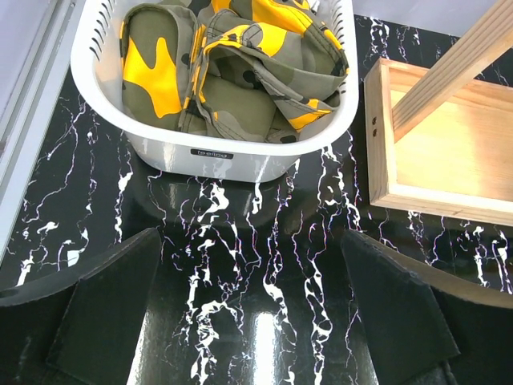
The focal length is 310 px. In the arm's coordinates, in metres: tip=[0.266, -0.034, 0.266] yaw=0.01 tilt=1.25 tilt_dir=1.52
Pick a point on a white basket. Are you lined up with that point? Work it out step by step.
White basket: pixel (171, 151)
Going straight down, the gripper lands at: (217, 286)
Error right in the picture ≈ -0.062 m
Error up in the picture ≈ 0.130 m
Picture right, in the arm's axes = (cos(yaw), sin(yaw)) = (cos(0.01), sin(0.01)) = (1.000, 0.010)
Picture up, in the arm's axes = (-sin(yaw), cos(yaw)) = (-0.010, 1.000)
Move = error right · picture right + error up · picture up = -0.062 · (1.000, 0.010) + 0.130 · (-0.010, 1.000) = (-0.063, 0.129) m
Goal = tip + move = (0.266, -0.034) + (-0.063, 0.129) = (0.203, 0.095) m
Distance to move = √((-0.063)² + 0.129²) = 0.144 m
Lined up (within 0.02 m)? 0.144 ≥ 0.02, so no
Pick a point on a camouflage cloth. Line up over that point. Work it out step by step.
Camouflage cloth: pixel (239, 70)
Going straight down, the gripper lands at: (217, 286)
Error right in the picture ≈ 0.003 m
Error up in the picture ≈ 0.212 m
Picture right, in the arm's axes = (cos(yaw), sin(yaw)) = (cos(0.01), sin(0.01)) = (1.000, 0.010)
Picture up, in the arm's axes = (-sin(yaw), cos(yaw)) = (-0.010, 1.000)
Move = error right · picture right + error up · picture up = 0.003 · (1.000, 0.010) + 0.212 · (-0.010, 1.000) = (0.001, 0.212) m
Goal = tip + move = (0.266, -0.034) + (0.001, 0.212) = (0.267, 0.178) m
Distance to move = √(0.001² + 0.212²) = 0.212 m
Lined up before the move (within 0.02 m)? 0.212 ≥ 0.02, so no
